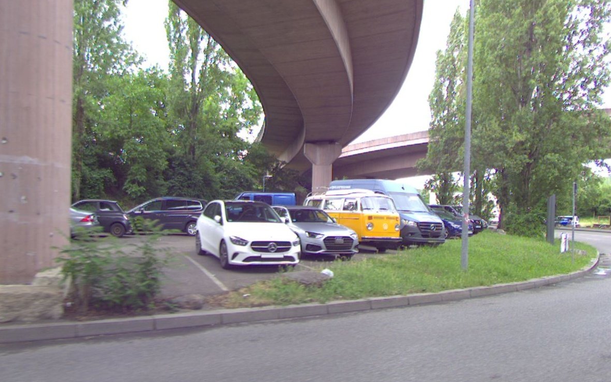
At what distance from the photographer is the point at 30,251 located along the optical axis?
8.73 meters

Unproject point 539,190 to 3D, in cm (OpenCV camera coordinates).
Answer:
(1628, -1, 3703)

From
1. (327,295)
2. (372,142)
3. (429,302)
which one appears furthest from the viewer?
(372,142)

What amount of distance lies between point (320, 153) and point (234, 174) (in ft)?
31.9

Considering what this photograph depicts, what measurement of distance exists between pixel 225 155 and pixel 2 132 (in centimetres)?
3991

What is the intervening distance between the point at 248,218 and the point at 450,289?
15.8 ft

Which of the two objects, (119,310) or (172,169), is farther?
(172,169)

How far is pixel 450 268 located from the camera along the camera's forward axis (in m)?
13.1

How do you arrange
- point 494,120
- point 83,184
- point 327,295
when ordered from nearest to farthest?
point 327,295 → point 83,184 → point 494,120

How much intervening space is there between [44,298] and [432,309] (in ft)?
21.2

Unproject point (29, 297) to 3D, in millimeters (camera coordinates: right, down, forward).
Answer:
(-3694, 1358, 6530)

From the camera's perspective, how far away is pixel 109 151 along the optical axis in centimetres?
3409

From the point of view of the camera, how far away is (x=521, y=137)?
35.8m

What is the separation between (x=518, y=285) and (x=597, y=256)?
14.0 m

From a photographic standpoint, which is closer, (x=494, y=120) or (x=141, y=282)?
(x=141, y=282)

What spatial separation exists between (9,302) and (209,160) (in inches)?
1436

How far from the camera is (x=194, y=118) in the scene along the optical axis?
153 feet

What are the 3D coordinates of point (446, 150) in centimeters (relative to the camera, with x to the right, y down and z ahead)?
(1670, -452, 6289)

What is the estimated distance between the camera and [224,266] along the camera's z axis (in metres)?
11.4

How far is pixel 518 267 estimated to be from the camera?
605 inches

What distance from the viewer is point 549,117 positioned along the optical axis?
121 ft

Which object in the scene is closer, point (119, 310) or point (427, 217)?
point (119, 310)

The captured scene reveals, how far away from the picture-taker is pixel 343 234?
14.1 meters
